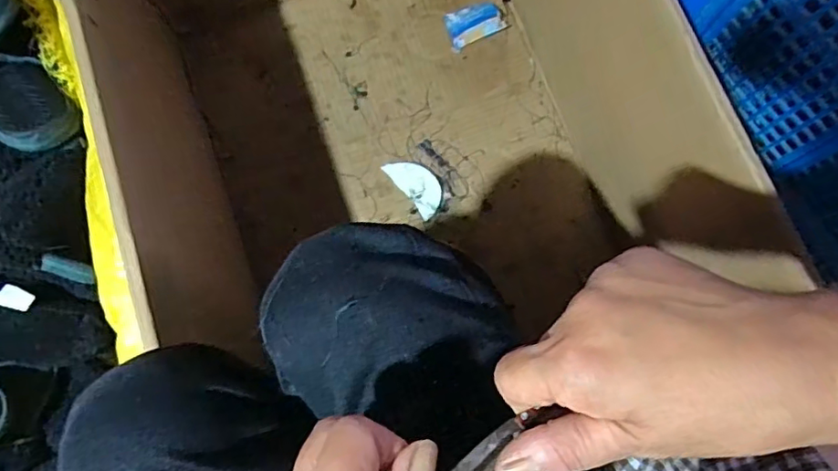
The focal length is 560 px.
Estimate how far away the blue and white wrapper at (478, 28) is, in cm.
78.4
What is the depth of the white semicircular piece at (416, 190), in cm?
74.5
